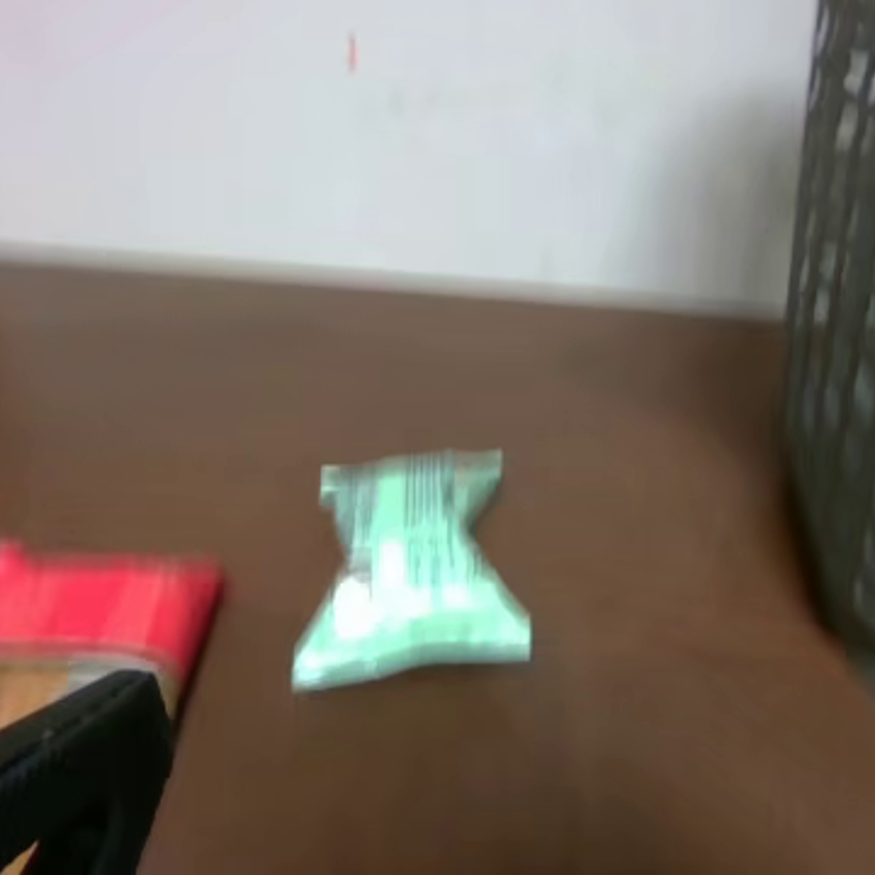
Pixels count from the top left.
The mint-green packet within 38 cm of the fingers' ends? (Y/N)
Y
